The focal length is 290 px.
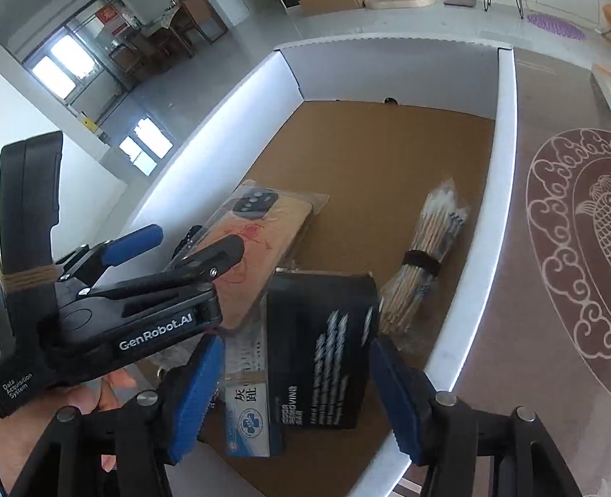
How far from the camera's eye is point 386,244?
258 millimetres

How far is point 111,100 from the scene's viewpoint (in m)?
3.540

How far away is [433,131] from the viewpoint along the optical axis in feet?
0.979

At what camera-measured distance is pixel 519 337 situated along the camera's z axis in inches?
7.04

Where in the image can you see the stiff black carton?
(320, 347)

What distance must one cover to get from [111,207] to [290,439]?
225.0 centimetres

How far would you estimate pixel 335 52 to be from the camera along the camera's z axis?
0.334m

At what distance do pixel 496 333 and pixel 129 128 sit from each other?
3580 mm

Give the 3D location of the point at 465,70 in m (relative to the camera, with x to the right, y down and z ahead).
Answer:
(0.185, -0.208, 0.257)

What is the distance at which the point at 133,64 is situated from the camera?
11.257 feet

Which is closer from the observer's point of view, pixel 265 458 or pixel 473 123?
pixel 265 458

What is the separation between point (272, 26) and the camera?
2568 mm

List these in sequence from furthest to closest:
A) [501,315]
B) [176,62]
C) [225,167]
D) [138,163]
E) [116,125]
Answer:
1. [176,62]
2. [116,125]
3. [138,163]
4. [225,167]
5. [501,315]

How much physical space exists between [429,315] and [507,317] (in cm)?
6.8

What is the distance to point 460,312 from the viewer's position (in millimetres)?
135

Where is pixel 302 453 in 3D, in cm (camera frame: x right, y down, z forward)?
(-0.1, 16.3, 19.4)

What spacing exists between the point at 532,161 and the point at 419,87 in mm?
168

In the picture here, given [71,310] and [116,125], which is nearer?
[71,310]
